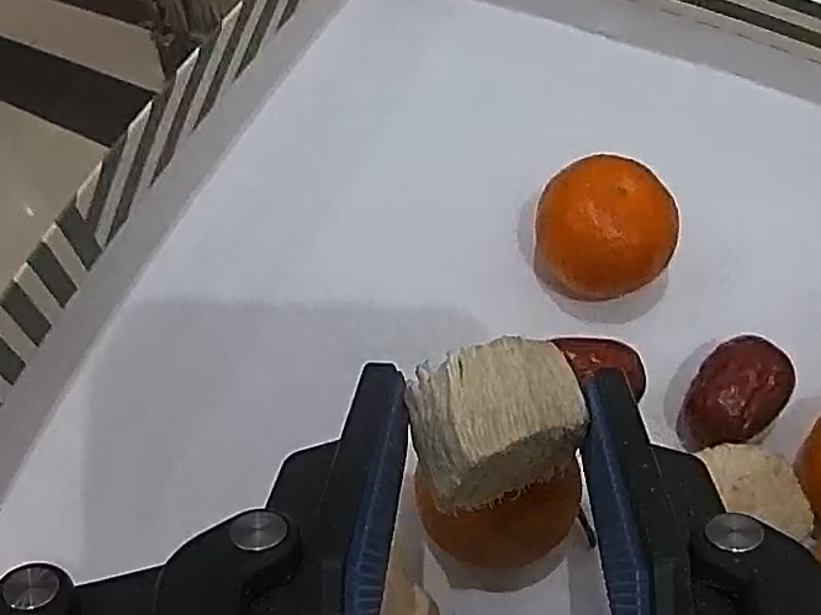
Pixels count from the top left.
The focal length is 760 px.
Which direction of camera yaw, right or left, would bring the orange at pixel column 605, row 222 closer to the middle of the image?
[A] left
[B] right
[B]
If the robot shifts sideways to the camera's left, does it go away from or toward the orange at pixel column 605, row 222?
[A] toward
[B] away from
[B]
